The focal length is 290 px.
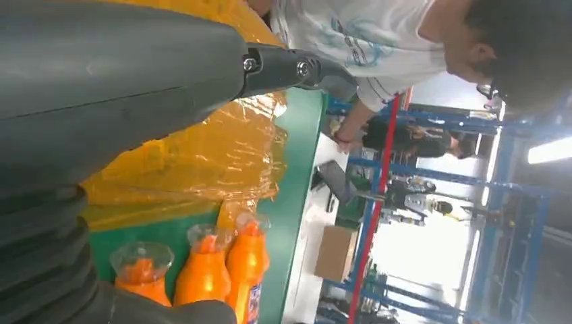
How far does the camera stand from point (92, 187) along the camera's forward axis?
10.44 inches

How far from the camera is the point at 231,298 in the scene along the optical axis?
46.3cm

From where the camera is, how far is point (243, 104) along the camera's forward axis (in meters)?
0.478

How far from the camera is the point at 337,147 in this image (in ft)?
3.826

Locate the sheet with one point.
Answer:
(202, 154)
